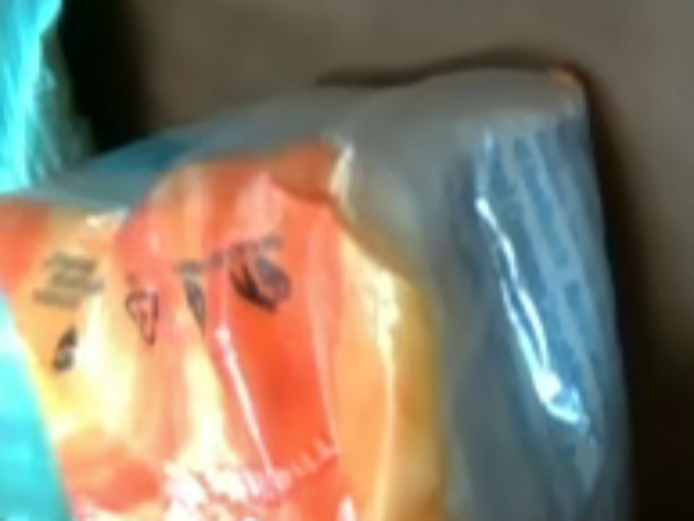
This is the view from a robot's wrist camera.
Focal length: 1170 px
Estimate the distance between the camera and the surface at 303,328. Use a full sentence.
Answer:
Relative to the camera, the surface at 303,328 sits at a depth of 78 mm.
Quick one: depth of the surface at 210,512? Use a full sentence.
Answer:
The camera sees the surface at 210,512 at a depth of 89 mm.
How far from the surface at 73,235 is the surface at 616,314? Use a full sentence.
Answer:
As the crow flies, the surface at 616,314 to the surface at 73,235 is 41 mm.
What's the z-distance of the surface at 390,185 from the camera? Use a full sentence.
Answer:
The surface at 390,185 sits 73 mm from the camera.
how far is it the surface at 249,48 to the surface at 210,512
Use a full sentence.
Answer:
The distance from the surface at 249,48 to the surface at 210,512 is 41 mm.
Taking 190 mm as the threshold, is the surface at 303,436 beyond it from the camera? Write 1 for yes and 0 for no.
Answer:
0
